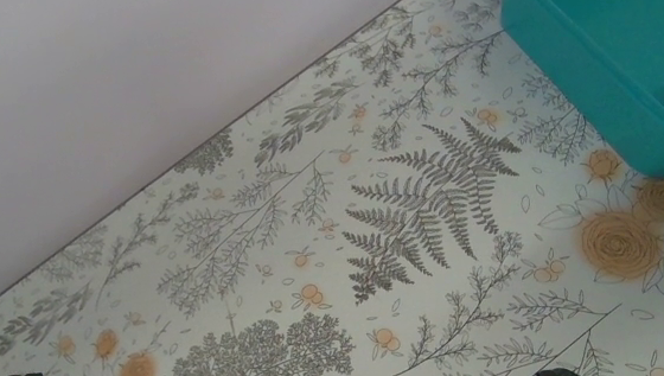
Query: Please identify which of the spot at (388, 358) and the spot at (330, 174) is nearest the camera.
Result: the spot at (388, 358)
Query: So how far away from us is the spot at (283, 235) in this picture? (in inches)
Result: approximately 15.0 inches
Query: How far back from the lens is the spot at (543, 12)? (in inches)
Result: approximately 14.3 inches
